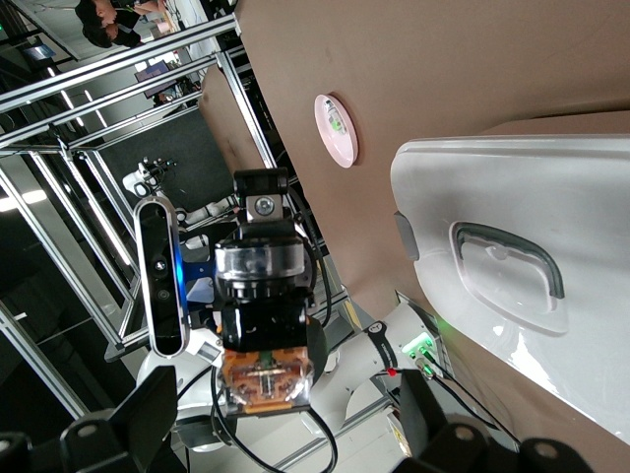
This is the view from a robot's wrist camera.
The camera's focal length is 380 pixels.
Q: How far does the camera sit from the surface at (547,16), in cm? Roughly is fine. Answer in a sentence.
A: In camera coordinates, the surface at (547,16) has a depth of 35 centimetres.
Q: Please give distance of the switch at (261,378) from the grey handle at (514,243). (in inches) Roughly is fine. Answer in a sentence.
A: Measured in 3D, the distance from the switch at (261,378) to the grey handle at (514,243) is 9 inches.
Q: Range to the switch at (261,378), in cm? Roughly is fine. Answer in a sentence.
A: The z-distance from the camera to the switch at (261,378) is 26 centimetres.
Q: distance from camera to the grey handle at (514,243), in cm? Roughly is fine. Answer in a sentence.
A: Measured from the camera, the grey handle at (514,243) is 31 centimetres away.
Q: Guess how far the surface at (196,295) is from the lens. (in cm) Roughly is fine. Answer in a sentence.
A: The estimated depth of the surface at (196,295) from the camera is 31 centimetres.
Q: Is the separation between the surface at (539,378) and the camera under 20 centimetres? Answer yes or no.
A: no
